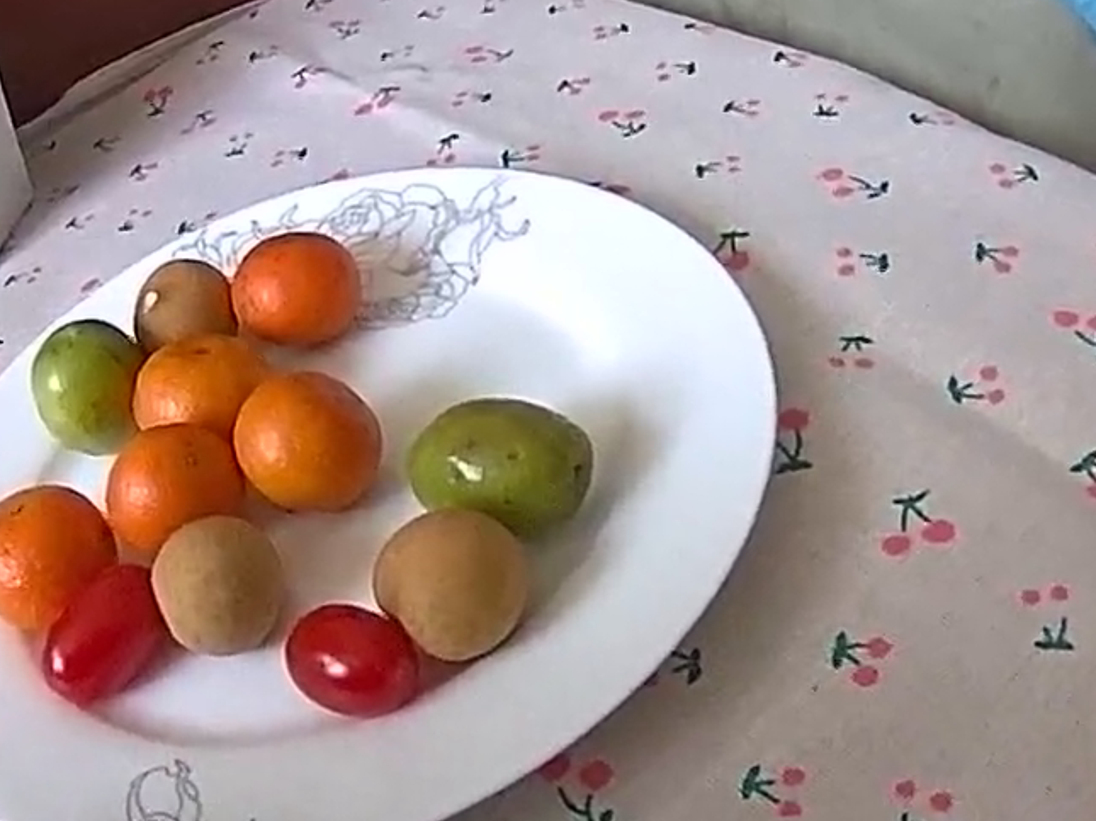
(1) If this photo were turned upside down, would the orange near x=310, y=437 show up to the right or left of the green oval fruit near x=508, y=459?
Solution: right
(2) To decrease the gap between the green oval fruit near x=508, y=459 and the orange near x=310, y=437 by moving only the green oval fruit near x=508, y=459, do I sweep it right or left in the image?
Solution: left
